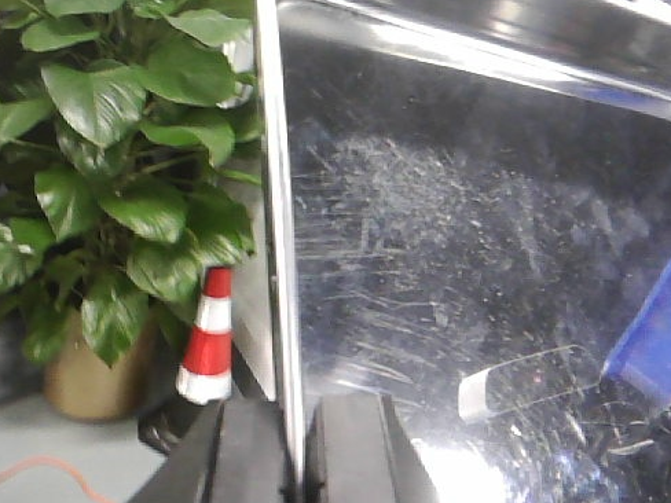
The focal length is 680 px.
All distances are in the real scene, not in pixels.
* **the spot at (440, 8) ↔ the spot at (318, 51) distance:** 50 mm
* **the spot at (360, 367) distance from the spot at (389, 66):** 103 mm
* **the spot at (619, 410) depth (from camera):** 262 mm
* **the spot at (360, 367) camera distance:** 201 mm
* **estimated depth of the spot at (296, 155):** 193 mm
